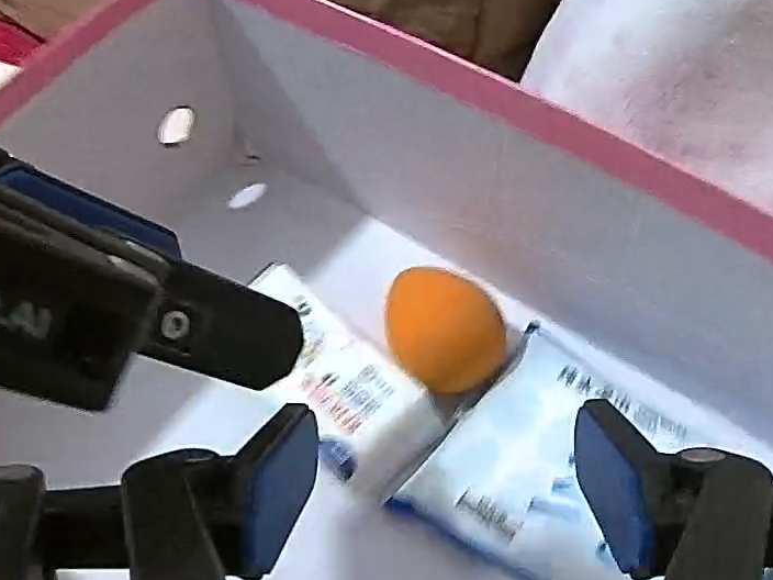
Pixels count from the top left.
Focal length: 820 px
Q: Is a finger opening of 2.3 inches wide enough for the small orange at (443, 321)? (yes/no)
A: Yes.
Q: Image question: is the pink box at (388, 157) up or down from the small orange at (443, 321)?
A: Up.
